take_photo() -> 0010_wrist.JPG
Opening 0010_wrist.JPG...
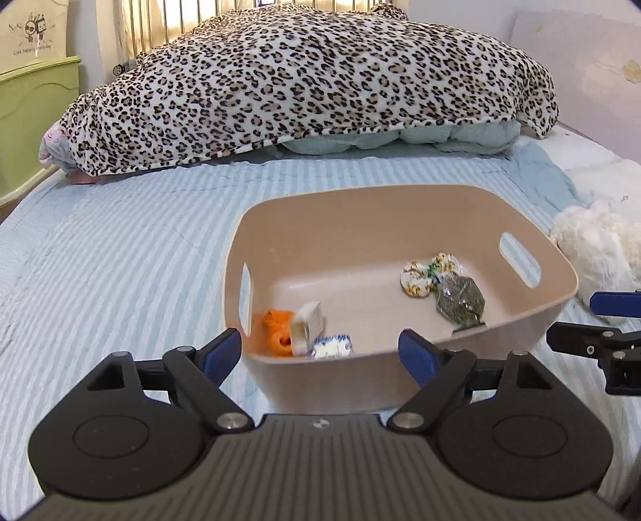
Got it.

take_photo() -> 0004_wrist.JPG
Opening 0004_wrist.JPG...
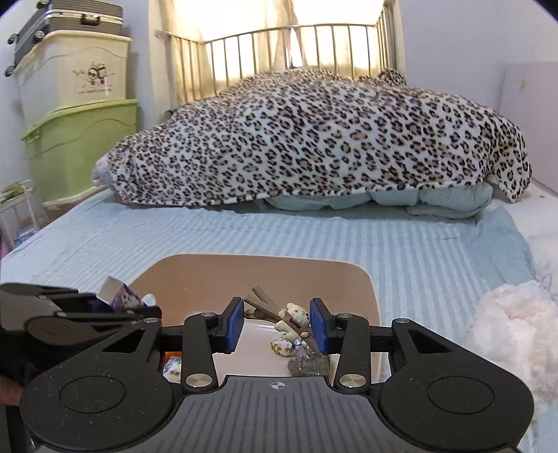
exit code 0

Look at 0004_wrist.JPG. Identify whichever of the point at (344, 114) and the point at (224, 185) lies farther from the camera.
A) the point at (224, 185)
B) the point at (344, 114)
A
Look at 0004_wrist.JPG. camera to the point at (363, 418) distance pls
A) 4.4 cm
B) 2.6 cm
A
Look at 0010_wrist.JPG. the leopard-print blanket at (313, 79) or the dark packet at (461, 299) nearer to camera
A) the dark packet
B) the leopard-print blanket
A
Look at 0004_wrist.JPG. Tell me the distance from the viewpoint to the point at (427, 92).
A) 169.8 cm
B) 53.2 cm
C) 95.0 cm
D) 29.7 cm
B
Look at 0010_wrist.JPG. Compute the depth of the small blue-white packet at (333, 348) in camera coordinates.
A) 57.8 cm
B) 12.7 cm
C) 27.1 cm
C
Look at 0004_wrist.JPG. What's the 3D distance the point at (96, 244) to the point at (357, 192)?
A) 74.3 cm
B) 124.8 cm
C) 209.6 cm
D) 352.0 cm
A
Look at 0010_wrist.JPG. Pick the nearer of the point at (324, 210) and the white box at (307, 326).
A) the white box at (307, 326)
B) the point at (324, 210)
A
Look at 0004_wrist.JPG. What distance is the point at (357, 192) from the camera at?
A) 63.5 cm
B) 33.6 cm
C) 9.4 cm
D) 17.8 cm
A
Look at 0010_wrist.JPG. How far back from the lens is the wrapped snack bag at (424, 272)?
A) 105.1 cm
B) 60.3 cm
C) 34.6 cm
C
